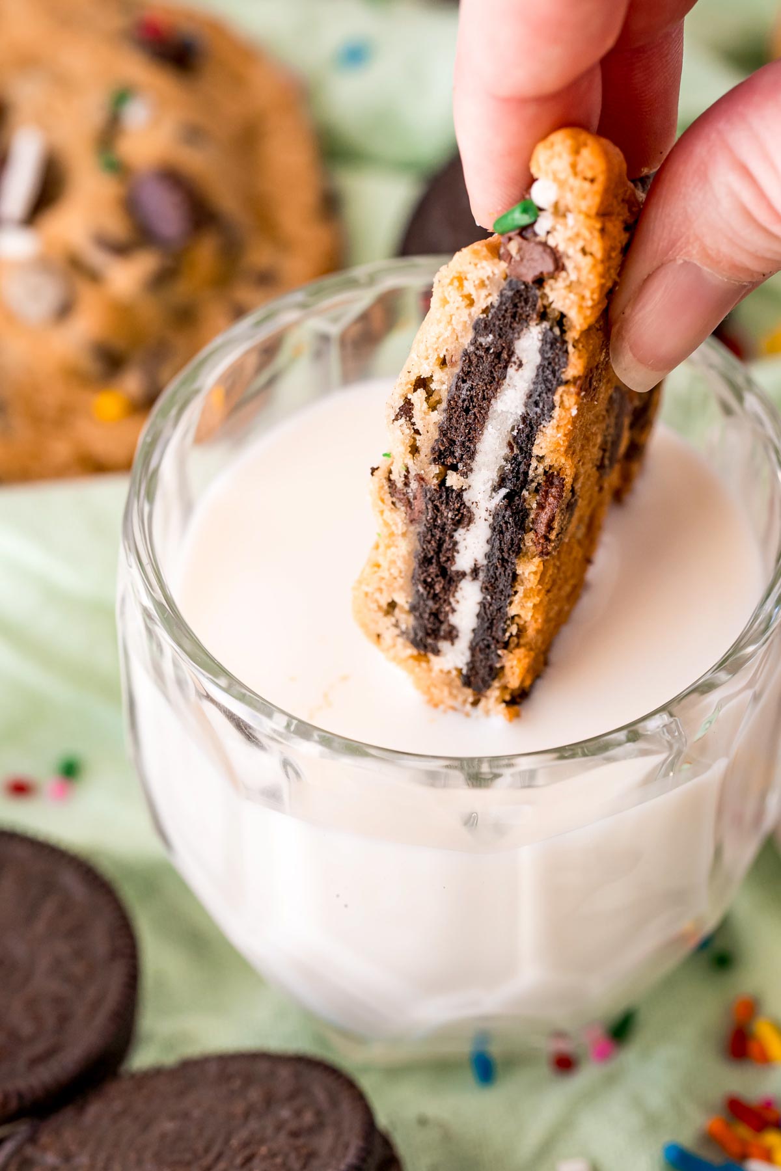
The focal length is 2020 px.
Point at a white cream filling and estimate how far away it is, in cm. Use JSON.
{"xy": [486, 493], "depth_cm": 23.8}
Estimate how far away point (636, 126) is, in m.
0.246
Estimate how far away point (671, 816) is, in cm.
25.9
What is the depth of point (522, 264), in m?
0.220
